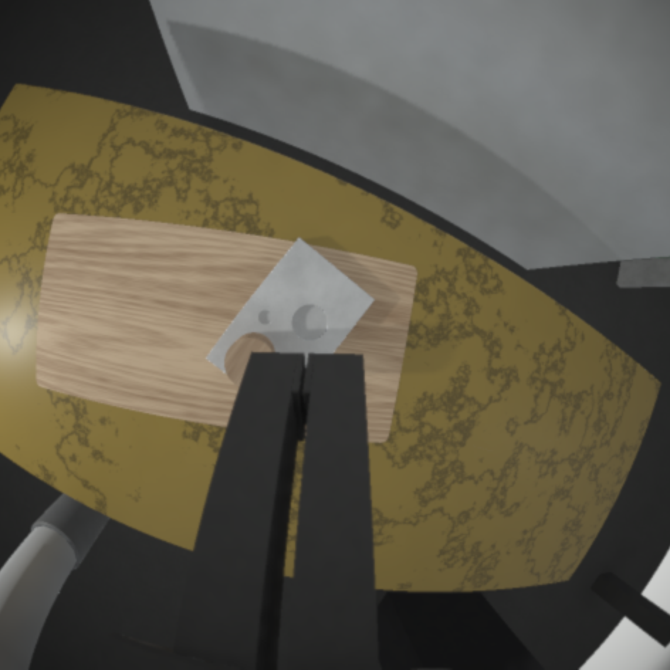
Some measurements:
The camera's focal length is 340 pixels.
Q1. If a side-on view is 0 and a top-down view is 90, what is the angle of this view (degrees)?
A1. 79 degrees

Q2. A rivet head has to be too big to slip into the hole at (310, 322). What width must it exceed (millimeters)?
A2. 38 mm

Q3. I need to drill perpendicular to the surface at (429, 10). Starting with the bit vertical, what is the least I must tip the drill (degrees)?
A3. 90 degrees

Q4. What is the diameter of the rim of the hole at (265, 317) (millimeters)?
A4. 15 mm

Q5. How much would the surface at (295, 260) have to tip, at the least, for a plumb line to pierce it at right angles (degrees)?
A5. 0 degrees

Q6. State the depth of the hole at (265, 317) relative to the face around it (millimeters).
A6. 4 mm

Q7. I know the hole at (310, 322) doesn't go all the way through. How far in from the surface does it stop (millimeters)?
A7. 7 mm

